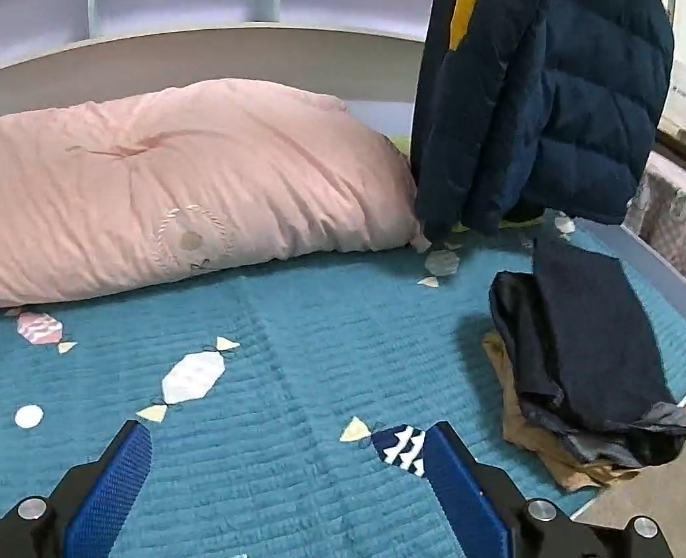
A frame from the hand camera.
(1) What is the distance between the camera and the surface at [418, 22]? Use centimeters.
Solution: 115.7
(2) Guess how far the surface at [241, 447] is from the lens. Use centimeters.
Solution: 43.1
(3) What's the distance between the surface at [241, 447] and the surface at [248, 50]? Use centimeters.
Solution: 102.3
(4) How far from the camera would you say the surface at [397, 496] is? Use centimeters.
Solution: 40.6
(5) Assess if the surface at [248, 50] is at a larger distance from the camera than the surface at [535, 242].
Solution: Yes
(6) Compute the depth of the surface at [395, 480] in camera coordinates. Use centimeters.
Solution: 42.3
